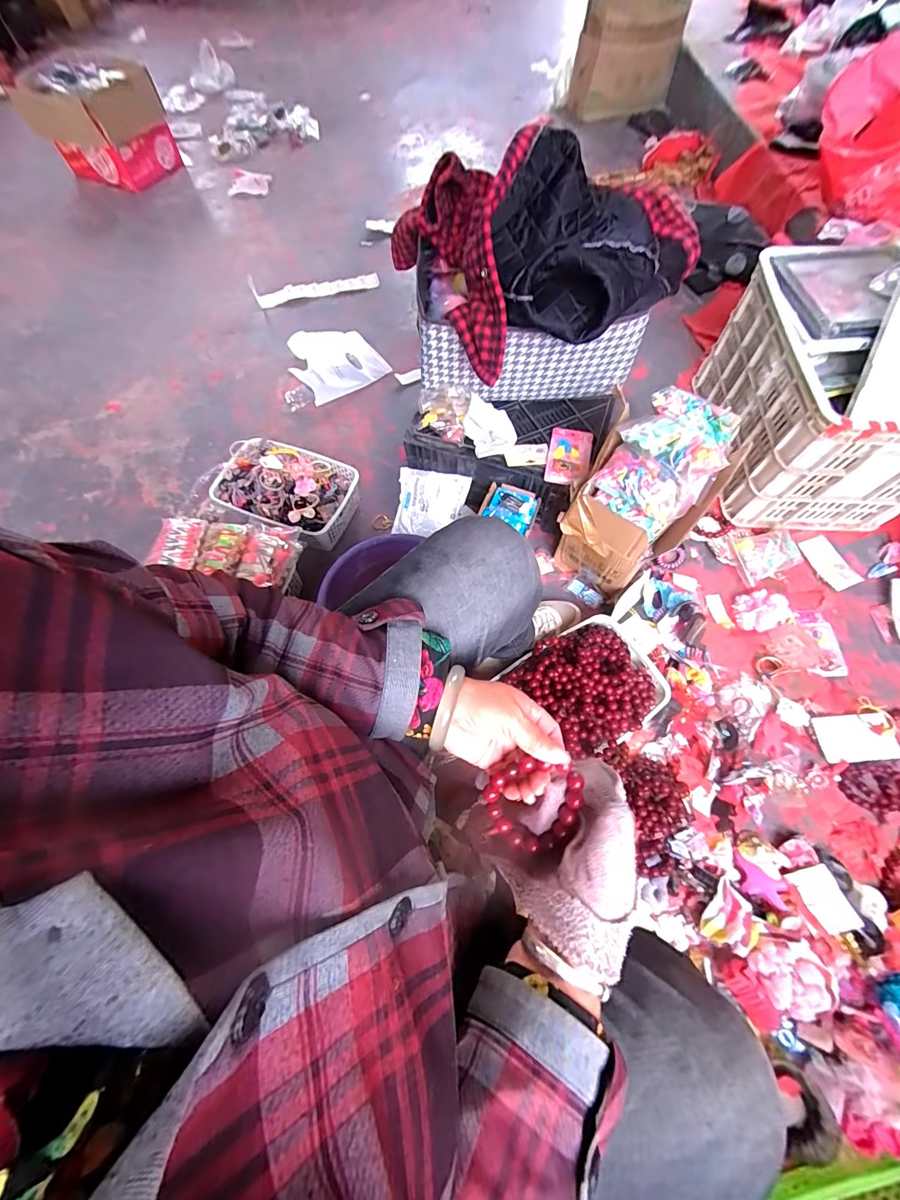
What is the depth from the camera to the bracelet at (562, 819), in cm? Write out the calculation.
Edge pixels: (482, 799), (583, 799)
True size parallel to the image plane ≈ 8.8 cm
Size in the image = 583 − 482 = 101 px
Focal length ≈ 420 px
Depth = focal length × true size / size in the image = 420 × 8.8 / 101 = 36.6 cm
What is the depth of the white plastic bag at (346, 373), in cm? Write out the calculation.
Edge pixels: (289, 371), (392, 371)
True size parallel to the image plane ≈ 28.8 cm
Size in the image = 392 − 289 = 103 px
Depth = focal length × true size / size in the image = 420 × 28.8 / 103 = 117.4 cm
